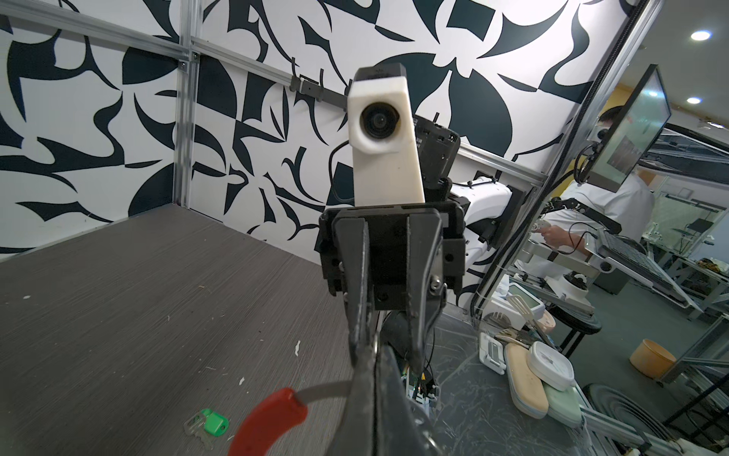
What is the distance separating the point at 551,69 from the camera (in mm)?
606

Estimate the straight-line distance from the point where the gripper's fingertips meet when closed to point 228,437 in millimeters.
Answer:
420

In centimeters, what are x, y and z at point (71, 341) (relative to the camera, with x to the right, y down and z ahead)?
(-47.6, 18.1, 40.0)

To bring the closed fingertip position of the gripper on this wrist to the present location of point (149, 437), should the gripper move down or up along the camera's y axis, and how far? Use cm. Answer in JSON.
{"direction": "down", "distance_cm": 22.1}

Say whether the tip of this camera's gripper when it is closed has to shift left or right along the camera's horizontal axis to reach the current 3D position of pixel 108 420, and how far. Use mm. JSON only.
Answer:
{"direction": "left", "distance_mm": 354}

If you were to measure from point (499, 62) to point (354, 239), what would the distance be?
0.674 m

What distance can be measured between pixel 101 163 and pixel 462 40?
2.985 ft

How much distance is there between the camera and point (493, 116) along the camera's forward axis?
654 mm

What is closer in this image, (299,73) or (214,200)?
(299,73)

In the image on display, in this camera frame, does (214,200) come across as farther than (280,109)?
Yes

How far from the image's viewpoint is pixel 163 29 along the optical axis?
637 millimetres

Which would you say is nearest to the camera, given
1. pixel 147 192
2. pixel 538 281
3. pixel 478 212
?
pixel 478 212

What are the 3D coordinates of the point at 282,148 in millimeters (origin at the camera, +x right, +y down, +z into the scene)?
(-275, -196, 763)

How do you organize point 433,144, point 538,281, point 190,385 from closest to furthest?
1. point 433,144
2. point 190,385
3. point 538,281

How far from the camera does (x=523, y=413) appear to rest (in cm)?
56.1

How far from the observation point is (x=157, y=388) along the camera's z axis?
385 millimetres

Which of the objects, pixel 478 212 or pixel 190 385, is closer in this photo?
pixel 478 212

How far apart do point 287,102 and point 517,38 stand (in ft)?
1.974

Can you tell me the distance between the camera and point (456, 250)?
0.602 feet

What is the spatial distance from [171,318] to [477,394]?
64.9 cm

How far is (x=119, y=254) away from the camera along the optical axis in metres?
0.572

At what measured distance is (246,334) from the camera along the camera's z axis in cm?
50.9

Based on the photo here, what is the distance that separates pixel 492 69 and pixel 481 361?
0.680 metres

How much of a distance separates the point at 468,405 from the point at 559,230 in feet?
1.700

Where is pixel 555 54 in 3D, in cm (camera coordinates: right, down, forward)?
(42.5, -35.7, 59.6)

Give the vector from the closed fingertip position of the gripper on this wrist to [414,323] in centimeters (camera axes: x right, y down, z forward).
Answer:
(1.7, -1.0, 1.1)

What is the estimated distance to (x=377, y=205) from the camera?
0.600 feet
